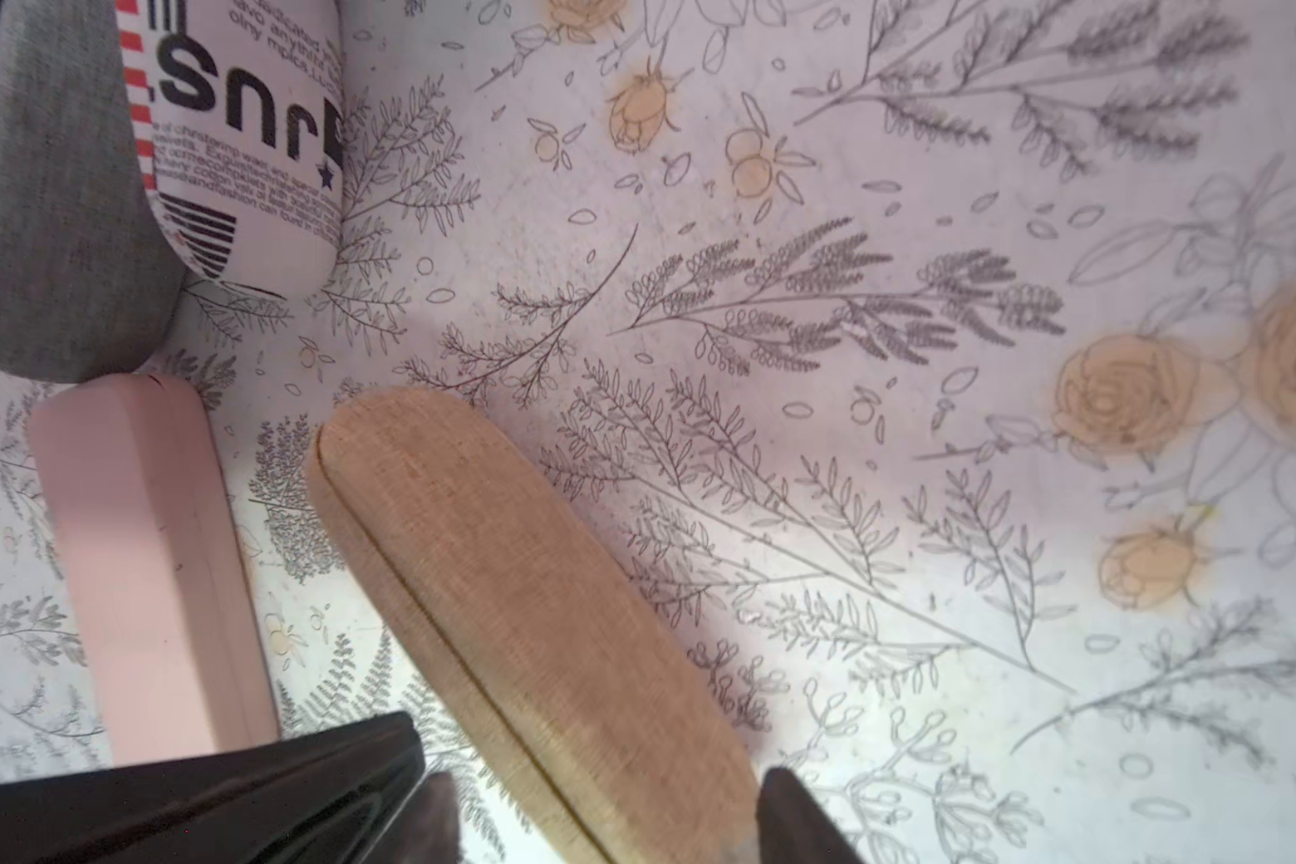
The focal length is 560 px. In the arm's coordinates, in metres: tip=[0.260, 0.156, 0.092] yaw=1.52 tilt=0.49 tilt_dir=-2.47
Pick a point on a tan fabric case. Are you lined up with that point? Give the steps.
Tan fabric case: at (577, 697)
Going straight down, the gripper lands at: (678, 678)
Offset right in the picture ~ -0.018 m
Offset up in the picture ~ 0.003 m
Picture right, in the arm's axes = (cos(yaw), sin(yaw)) = (cos(1.52), sin(1.52)) = (0.051, 0.999)
Picture up, in the arm's axes = (-sin(yaw), cos(yaw)) = (-0.999, 0.051)
Move = offset right * picture right + offset up * picture up = -0.018 * (0.051, 0.999) + 0.003 * (-0.999, 0.051) = (-0.004, -0.018) m
Target = tip + move = (0.260, 0.156) + (-0.004, -0.018) = (0.256, 0.138) m
Length of the move = sqrt((-0.004)**2 + (-0.018)**2) = 0.018 m
Lined up (within 0.02 m)? 0.018 < 0.02, so yes
